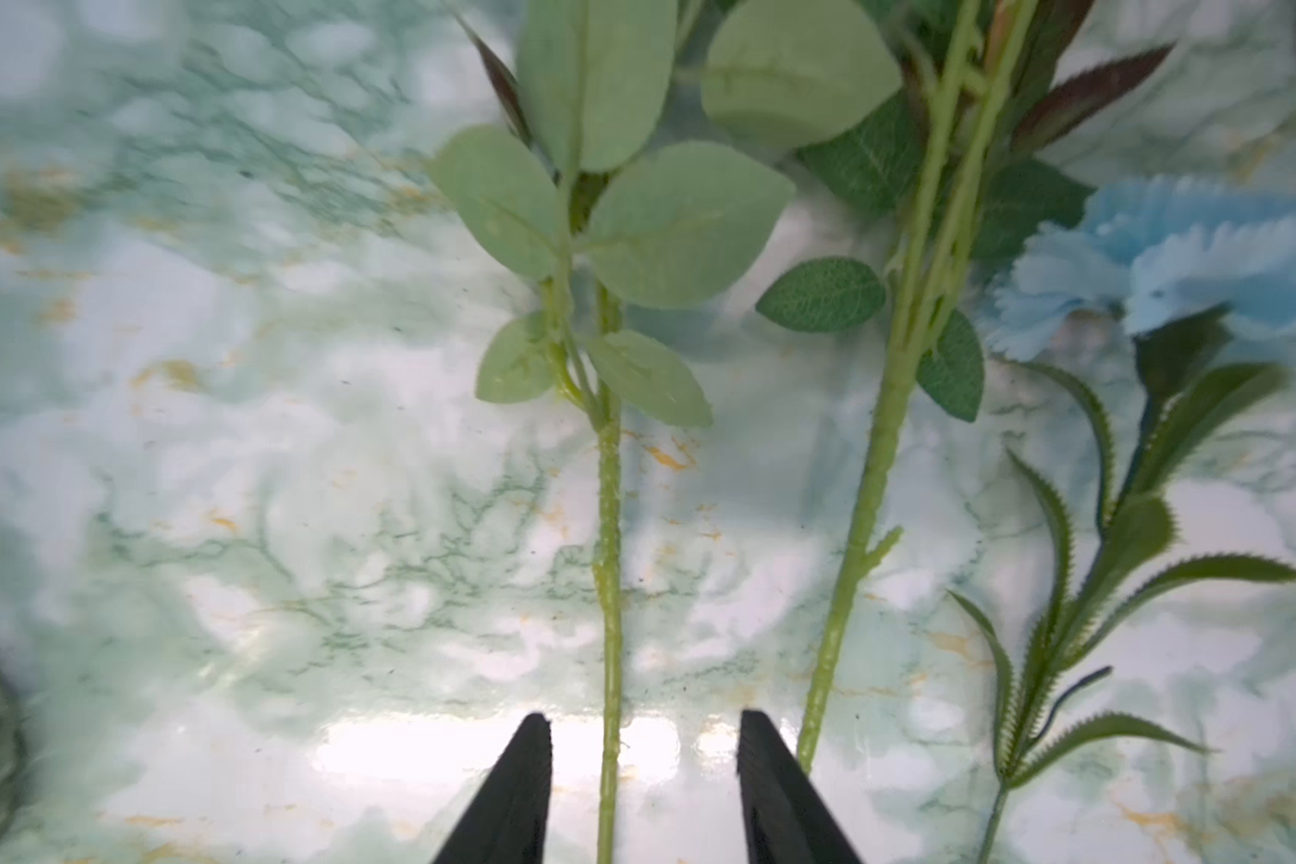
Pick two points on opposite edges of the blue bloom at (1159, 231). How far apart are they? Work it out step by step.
Real size ≈ 3.1 cm
Edges: (1157, 176), (1164, 323)
Size in the image = √((1164 - 1157)² + (323 - 176)²) = 147 px
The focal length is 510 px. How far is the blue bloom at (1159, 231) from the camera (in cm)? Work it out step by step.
Distance from the camera = focal length × real size / size in the image = 510 × 3.1 / 147 = 10.8 cm
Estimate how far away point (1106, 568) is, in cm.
13.1
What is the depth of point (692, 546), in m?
0.15
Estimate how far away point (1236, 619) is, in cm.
15.0
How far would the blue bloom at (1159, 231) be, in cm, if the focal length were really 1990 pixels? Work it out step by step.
Distance from the camera = focal length × real size / size in the image = 1990 × 3.1 / 147 = 42.0 cm
